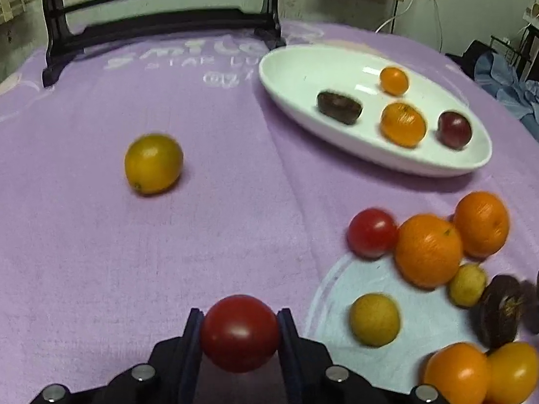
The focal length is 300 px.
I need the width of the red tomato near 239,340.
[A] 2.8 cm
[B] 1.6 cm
A

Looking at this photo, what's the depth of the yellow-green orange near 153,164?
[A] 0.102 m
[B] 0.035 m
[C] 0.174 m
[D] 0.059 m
C

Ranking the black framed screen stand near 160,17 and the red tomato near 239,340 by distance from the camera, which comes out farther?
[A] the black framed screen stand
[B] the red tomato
A

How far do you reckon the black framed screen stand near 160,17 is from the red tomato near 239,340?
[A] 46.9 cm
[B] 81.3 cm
A

